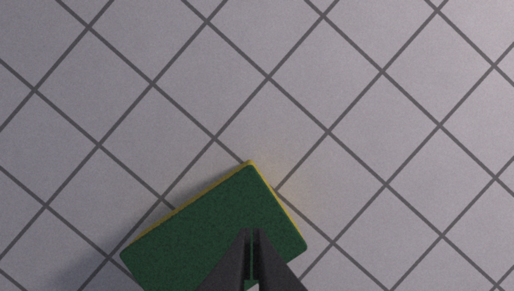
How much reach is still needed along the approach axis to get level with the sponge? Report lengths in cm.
Something like 5.1 cm.
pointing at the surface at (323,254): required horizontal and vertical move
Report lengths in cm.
Go 5.5 cm to the right and 4.4 cm down.
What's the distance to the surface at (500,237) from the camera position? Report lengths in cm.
It's roughly 23.4 cm from the lens.
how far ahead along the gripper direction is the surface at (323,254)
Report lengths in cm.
Around 9.1 cm to go.
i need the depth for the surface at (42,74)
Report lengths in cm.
The camera is 21.8 cm from the surface at (42,74).
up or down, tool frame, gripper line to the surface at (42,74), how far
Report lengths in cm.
That's 9.0 cm up, gripper frame.
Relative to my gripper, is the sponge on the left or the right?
Left for the sponge.
